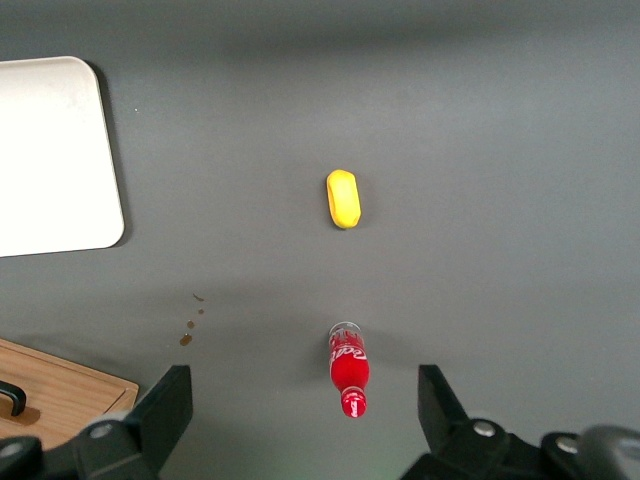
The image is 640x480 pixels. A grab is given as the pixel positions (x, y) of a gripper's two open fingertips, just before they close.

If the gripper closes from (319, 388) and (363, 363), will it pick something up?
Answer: No

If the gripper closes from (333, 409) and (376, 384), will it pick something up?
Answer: Yes

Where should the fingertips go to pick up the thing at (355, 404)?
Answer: [[323, 394], [381, 387]]

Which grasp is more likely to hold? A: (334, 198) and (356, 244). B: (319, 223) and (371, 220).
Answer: B

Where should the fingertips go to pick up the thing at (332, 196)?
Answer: [[322, 202], [363, 195]]

